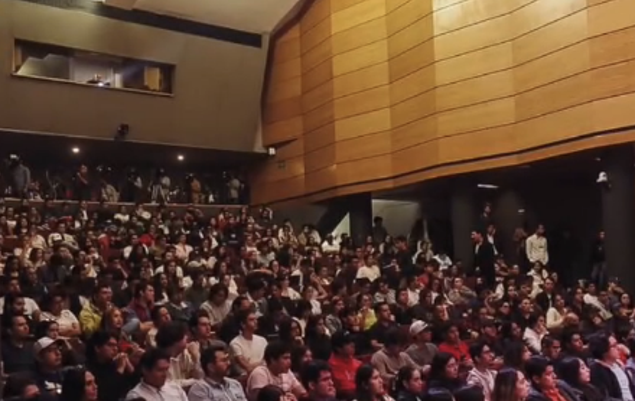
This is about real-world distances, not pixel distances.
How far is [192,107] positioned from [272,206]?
2.62 m

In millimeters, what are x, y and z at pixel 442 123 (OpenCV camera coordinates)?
(1952, -1185, 11889)

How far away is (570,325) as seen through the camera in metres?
6.96

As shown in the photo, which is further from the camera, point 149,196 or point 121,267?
point 149,196

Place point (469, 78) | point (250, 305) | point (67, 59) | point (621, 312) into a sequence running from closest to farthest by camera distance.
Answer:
point (250, 305) < point (621, 312) < point (469, 78) < point (67, 59)

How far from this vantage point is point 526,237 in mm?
11604

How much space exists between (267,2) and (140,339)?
10.8 m

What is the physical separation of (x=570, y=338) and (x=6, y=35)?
34.5ft

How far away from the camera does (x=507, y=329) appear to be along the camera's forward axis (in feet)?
20.1

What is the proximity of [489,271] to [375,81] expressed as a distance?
4.14 metres

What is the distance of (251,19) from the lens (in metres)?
15.4

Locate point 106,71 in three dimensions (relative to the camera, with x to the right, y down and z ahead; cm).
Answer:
(-385, -235, 1450)

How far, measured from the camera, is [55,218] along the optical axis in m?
11.8

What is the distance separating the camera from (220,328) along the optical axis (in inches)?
232

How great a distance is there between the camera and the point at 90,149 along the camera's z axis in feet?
48.3

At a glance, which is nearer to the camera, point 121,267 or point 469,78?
point 121,267

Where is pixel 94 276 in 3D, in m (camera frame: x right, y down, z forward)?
(-2.14, 0.74, 7.56)

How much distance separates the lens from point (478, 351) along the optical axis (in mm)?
4916

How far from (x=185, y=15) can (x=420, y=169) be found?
557 cm

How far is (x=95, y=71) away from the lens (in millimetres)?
14368

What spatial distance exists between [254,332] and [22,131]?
29.9ft

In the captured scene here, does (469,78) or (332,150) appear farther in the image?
(332,150)

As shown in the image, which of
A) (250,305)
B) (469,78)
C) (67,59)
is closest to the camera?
(250,305)
